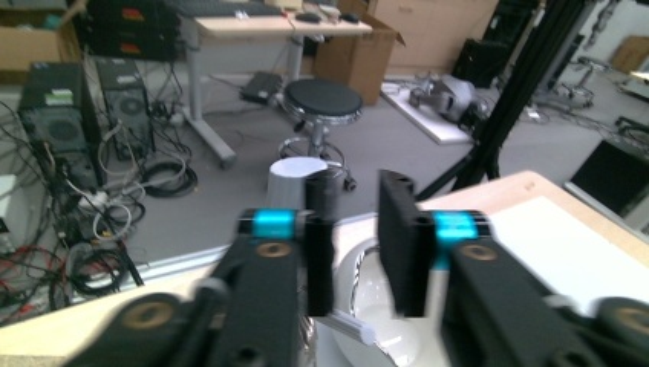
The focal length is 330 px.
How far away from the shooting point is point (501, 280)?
62 millimetres

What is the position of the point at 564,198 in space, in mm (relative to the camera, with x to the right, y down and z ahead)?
(489, 29, 674)

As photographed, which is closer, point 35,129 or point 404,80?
point 35,129

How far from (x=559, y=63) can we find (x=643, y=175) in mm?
2156

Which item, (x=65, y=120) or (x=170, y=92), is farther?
(x=170, y=92)

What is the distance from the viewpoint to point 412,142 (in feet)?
6.958

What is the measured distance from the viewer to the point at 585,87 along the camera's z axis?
3555 mm

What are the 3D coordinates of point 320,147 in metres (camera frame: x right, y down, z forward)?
(-0.018, -0.166, 1.531)

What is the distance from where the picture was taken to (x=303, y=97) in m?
1.256

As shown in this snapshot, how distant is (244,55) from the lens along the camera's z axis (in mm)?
2047

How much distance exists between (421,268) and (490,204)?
59.6cm

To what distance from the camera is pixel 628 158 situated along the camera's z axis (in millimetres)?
1722

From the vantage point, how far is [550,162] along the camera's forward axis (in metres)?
2.261

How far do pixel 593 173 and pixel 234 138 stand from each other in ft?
6.599

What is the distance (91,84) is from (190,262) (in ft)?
4.203

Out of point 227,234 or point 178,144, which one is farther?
point 178,144

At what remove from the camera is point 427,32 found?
9.630ft
